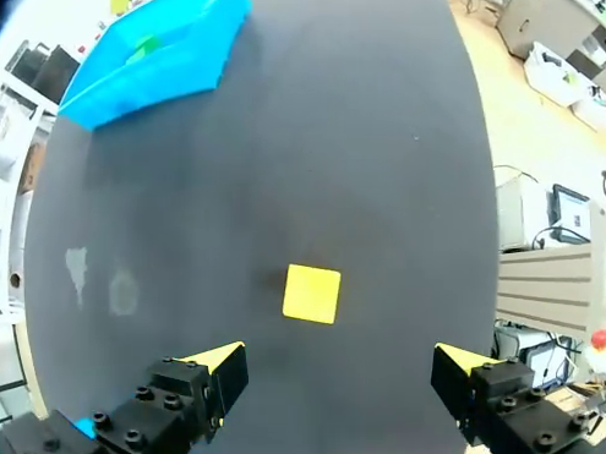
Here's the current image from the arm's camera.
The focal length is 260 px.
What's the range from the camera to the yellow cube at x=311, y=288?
Around 147 millimeters.
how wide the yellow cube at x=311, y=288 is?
Around 30 millimeters, I'd say.
